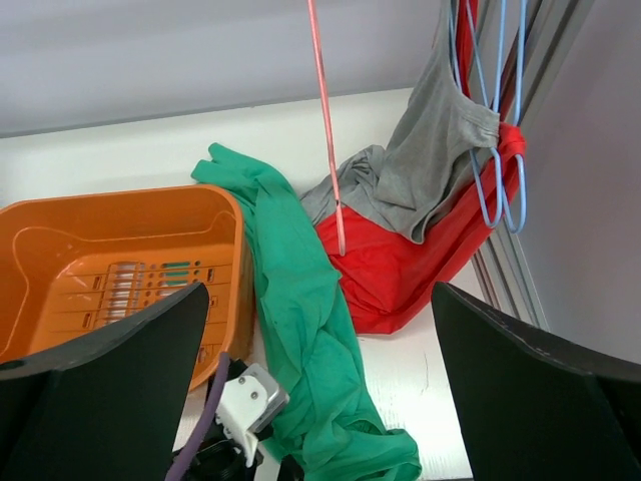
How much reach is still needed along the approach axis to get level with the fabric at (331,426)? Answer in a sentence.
Projected onto the approach axis, the distance from the fingertips to the fabric at (331,426) comes to 45 mm.
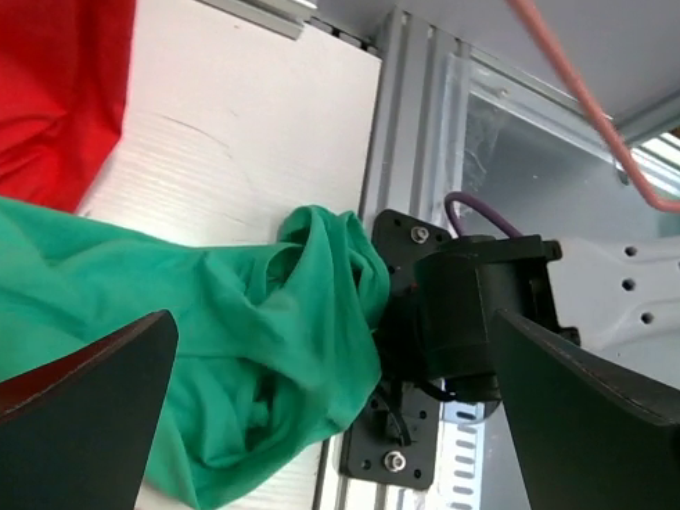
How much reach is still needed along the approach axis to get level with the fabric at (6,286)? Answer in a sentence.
Projected onto the approach axis, the distance from the fingertips to the fabric at (6,286) comes to 55 mm.
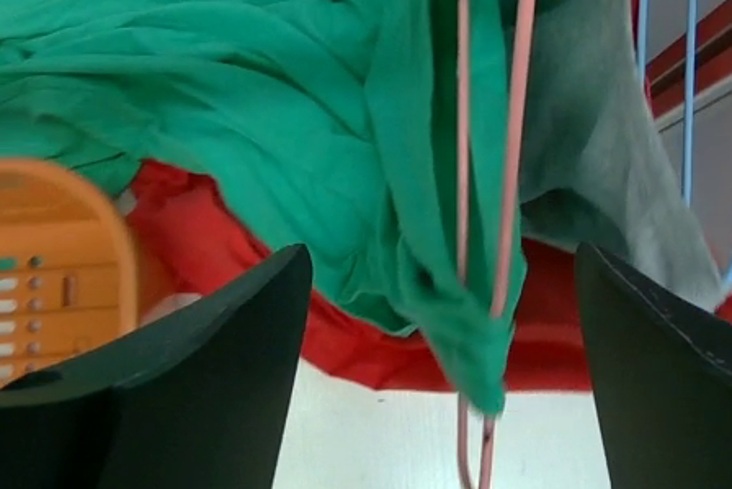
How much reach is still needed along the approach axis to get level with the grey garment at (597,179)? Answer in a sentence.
Projected onto the approach axis, the distance from the fingertips to the grey garment at (597,179) comes to 119 mm.
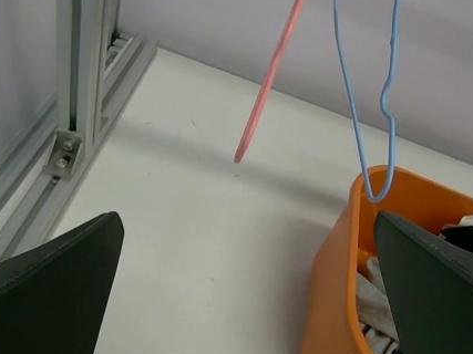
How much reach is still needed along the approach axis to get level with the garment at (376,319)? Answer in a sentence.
Projected onto the approach axis, the distance from the fingertips to the garment at (376,319) comes to 70 mm.
